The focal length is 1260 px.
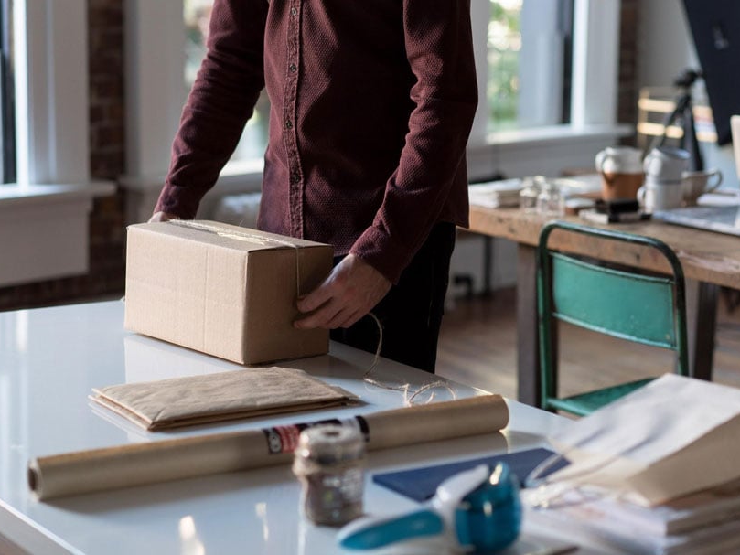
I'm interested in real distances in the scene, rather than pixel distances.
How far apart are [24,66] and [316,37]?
2350 mm

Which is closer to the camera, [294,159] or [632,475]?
[632,475]

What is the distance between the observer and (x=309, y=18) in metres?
1.95

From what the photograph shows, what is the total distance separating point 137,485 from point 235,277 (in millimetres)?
454

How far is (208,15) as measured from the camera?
4.52 m

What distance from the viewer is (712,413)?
120 centimetres

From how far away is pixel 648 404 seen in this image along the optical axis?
1262 mm

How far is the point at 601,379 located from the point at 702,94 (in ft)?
6.67

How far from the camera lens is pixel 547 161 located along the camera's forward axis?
581 cm

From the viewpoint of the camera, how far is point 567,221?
2.88 metres

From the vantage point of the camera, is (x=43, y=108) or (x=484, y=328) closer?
(x=43, y=108)

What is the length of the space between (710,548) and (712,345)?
2053 mm

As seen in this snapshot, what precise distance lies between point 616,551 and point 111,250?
3555mm

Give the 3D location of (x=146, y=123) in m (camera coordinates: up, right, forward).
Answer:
(0.53, -0.77, 4.37)

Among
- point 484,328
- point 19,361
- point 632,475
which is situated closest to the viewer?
point 632,475

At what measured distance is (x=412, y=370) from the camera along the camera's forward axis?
175cm

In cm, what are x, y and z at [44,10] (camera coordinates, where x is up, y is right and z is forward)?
(85, -104, 403)

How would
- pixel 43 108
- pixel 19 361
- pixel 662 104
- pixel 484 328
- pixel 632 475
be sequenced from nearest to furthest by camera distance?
pixel 632 475 → pixel 19 361 → pixel 43 108 → pixel 484 328 → pixel 662 104

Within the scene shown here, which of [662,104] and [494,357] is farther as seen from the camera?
[662,104]

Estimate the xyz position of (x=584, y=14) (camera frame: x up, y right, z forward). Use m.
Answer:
(1.22, 1.00, 5.82)

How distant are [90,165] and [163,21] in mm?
556

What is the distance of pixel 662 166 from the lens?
312 cm

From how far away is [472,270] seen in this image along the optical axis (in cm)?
557
